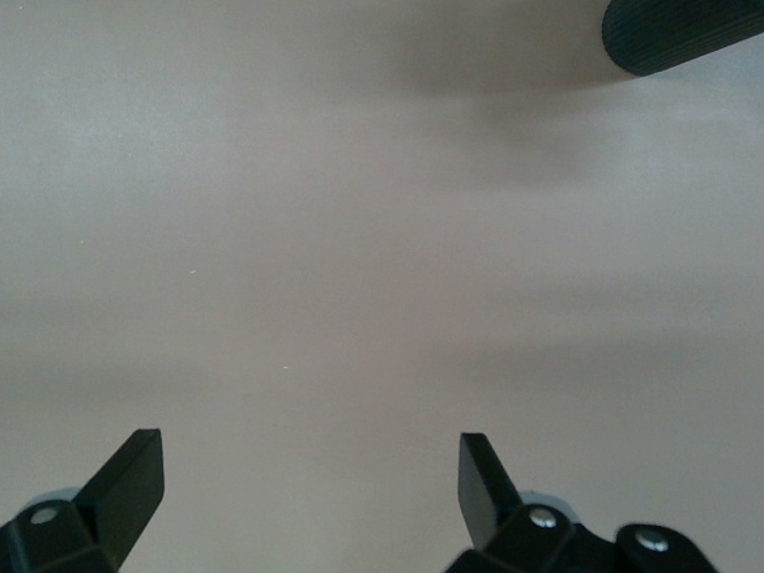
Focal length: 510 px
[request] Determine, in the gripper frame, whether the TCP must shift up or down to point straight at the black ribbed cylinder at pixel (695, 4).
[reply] Up.
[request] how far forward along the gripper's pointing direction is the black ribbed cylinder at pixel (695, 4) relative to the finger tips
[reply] 9.5 inches.
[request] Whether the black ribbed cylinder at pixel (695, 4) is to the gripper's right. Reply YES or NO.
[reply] YES.
